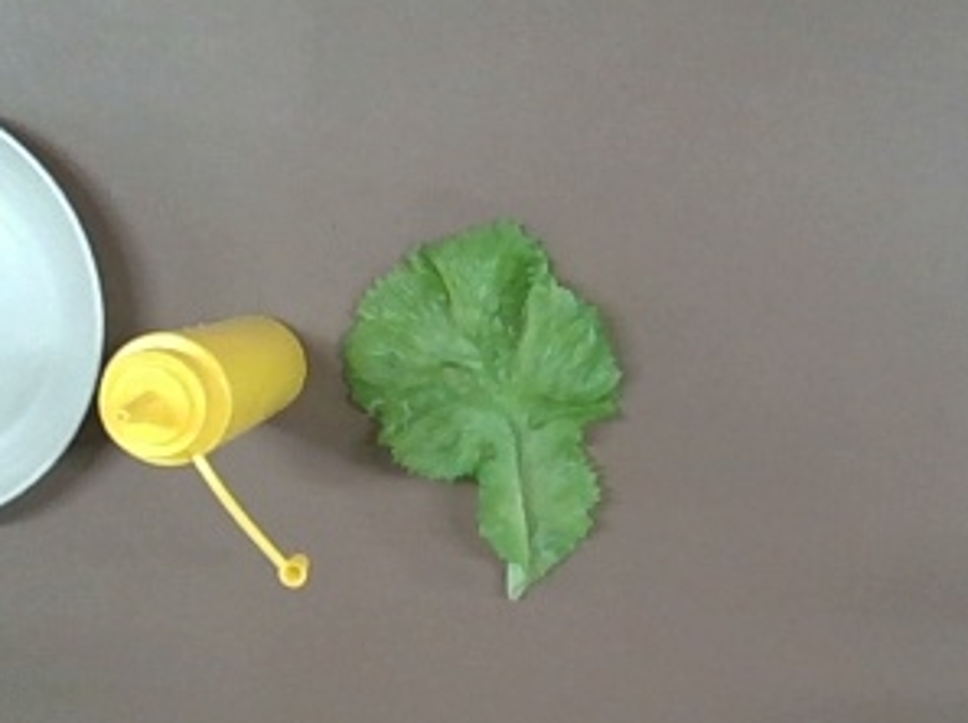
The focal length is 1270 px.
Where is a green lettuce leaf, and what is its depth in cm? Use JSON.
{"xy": [477, 363], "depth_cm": 56.9}
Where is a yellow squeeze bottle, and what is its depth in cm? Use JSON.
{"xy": [180, 392], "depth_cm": 43.4}
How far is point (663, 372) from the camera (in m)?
0.584
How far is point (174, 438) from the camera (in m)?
0.438
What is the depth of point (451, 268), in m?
0.562
